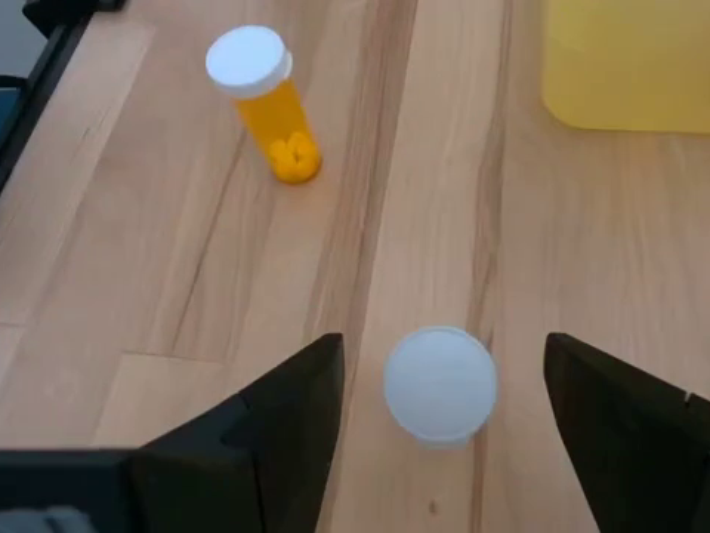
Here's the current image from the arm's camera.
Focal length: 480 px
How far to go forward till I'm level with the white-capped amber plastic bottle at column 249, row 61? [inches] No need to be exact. Approximately 3 inches.
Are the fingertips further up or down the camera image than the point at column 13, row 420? In the camera image, the fingertips appear further up.
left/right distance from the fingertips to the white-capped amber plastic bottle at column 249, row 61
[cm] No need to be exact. Looks like 6 centimeters to the left.
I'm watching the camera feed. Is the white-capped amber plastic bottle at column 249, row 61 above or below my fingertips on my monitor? In the camera image, the white-capped amber plastic bottle at column 249, row 61 is above the fingertips.
